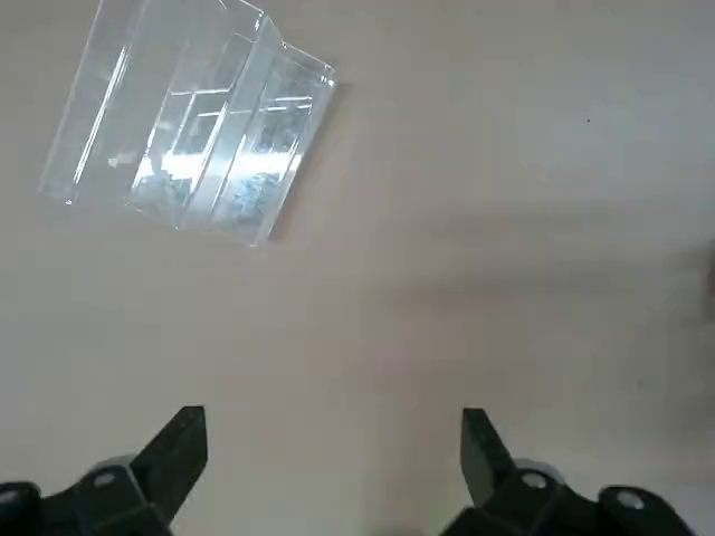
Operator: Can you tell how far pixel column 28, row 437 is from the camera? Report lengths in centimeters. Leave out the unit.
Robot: 67.0
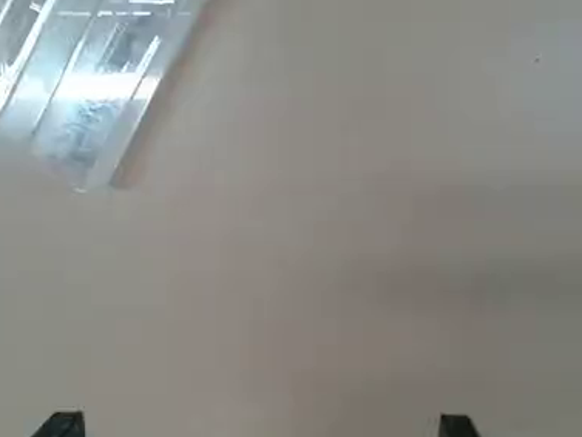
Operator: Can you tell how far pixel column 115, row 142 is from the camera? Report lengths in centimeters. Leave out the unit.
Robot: 62.6
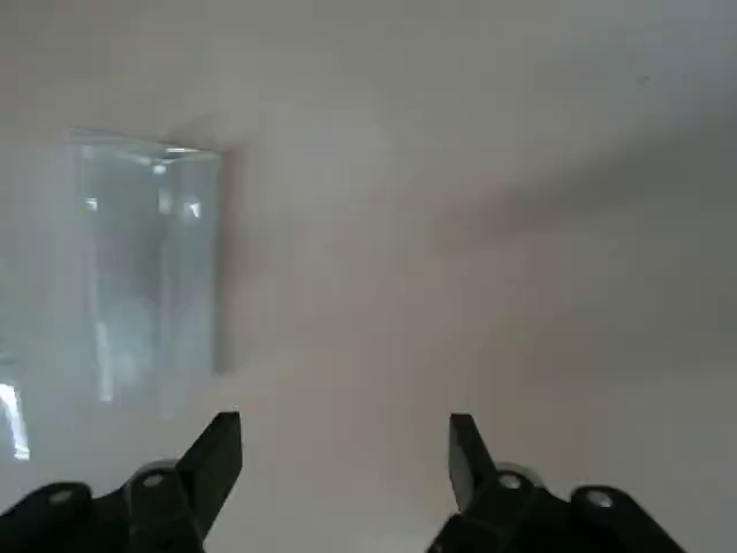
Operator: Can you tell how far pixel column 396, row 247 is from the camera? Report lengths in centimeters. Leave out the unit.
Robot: 39.5
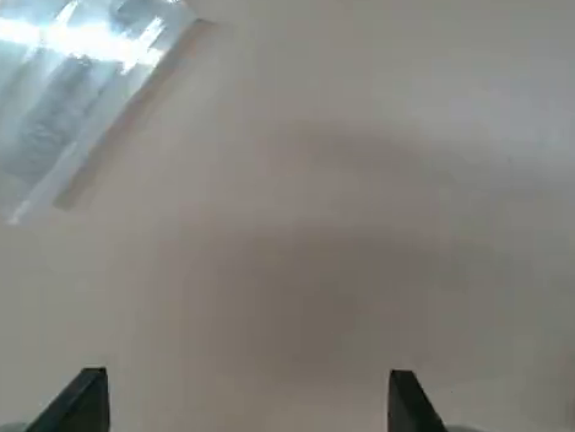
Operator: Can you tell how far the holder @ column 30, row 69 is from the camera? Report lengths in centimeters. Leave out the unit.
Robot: 41.8
